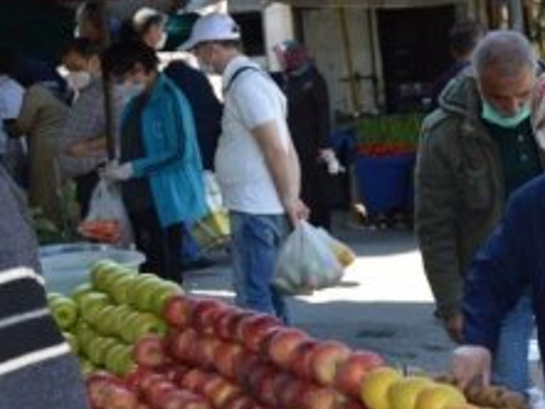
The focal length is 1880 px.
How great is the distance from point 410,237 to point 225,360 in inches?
458

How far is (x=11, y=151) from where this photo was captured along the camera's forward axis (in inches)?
635

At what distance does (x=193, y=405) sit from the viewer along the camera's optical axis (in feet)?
15.9

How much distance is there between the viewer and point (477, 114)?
22.8ft

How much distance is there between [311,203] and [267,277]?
5.90 m

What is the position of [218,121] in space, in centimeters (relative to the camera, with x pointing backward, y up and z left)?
(-1214, 53, 35)

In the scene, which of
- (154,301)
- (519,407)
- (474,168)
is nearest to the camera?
(519,407)

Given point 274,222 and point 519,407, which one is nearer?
point 519,407

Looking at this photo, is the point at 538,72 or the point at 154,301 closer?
the point at 154,301

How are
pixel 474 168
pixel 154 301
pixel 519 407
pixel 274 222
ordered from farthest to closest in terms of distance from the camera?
1. pixel 274 222
2. pixel 474 168
3. pixel 154 301
4. pixel 519 407

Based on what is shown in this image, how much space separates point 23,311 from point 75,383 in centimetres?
13

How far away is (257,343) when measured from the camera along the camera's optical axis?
4.80m

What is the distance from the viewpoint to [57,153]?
1313cm

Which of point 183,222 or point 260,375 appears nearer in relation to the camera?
point 260,375

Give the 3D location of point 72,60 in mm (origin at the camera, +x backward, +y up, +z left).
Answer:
(-13215, 1007, 1390)

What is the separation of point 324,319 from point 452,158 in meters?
5.44

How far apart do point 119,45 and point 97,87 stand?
4.75 ft

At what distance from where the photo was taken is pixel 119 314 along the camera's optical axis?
567 cm

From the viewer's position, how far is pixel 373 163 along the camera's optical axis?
56.2 feet

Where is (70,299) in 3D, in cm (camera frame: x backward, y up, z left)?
(-617, -31, 66)

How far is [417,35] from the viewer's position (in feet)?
79.2

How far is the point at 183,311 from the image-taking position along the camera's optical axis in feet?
17.5

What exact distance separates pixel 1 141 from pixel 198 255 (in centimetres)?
191
